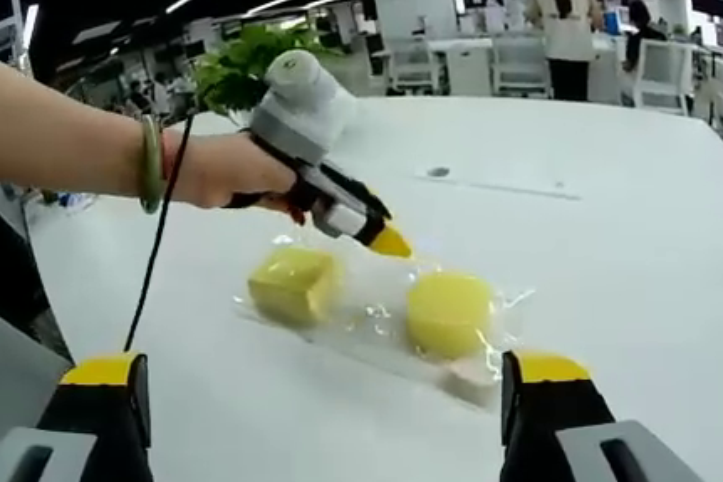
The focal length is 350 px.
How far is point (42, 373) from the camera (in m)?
0.268
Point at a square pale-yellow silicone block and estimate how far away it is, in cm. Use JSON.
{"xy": [292, 284], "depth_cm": 34.6}
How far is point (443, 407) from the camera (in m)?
0.229
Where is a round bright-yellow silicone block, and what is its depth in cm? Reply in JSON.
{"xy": [452, 313], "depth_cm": 27.1}
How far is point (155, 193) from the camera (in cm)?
24.6
